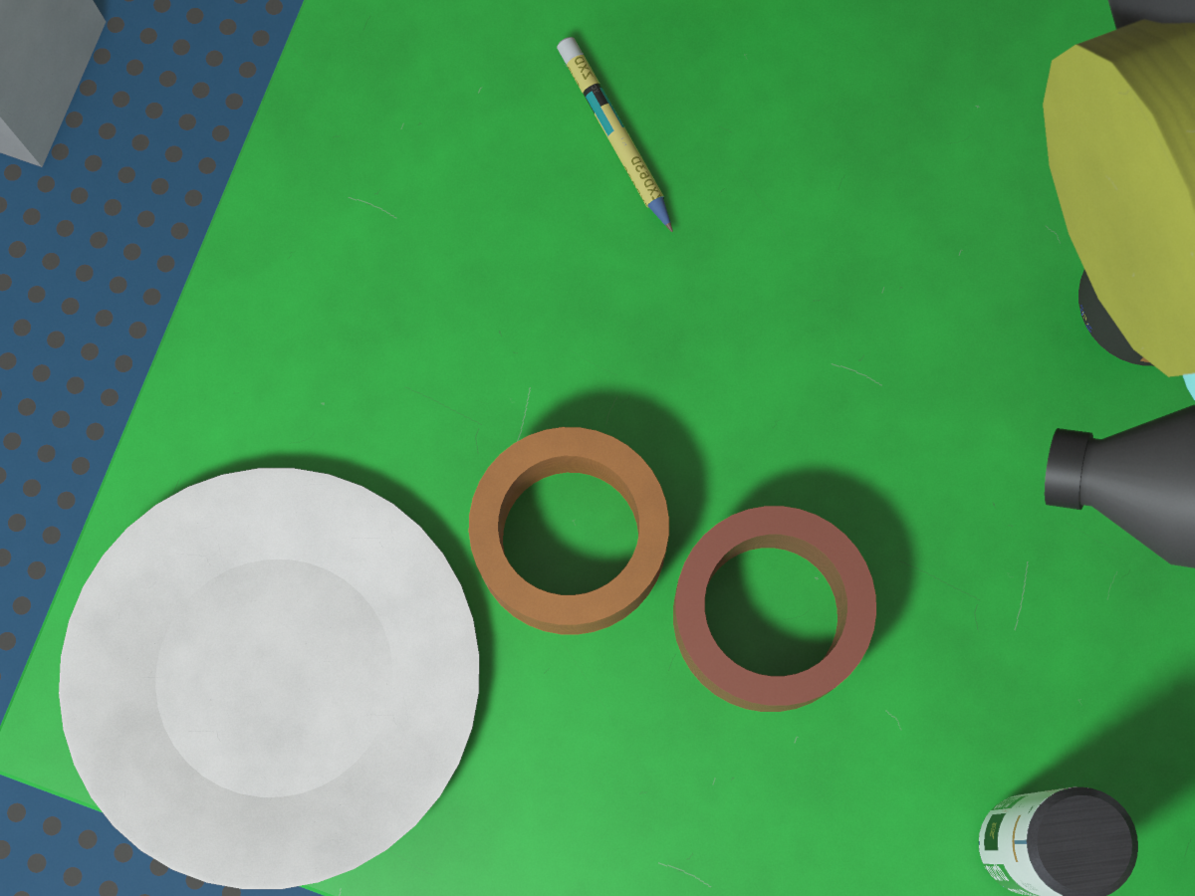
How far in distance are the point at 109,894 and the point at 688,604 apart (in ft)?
3.56

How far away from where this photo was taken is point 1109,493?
0.73 m

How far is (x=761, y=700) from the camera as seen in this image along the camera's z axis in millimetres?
1029

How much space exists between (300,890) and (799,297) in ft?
3.39

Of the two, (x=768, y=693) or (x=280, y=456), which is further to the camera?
(x=280, y=456)

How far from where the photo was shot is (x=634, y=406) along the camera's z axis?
1.11 meters

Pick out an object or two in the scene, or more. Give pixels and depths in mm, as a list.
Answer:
- plate (269, 678): 1077 mm

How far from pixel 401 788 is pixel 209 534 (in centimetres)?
17.8

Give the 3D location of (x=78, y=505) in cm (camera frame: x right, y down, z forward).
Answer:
(-53.0, 5.8, 199.9)

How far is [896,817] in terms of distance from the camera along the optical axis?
3.488ft

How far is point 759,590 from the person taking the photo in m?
1.09

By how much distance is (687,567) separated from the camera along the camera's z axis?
3.423ft

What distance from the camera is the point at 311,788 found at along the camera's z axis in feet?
3.49

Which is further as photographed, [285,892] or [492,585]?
[285,892]

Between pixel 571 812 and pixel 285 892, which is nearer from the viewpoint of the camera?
pixel 571 812

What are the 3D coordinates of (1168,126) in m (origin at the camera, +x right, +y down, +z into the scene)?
(0.147, -0.083, 0.504)

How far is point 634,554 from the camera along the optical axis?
1.04m

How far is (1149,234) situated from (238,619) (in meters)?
0.67
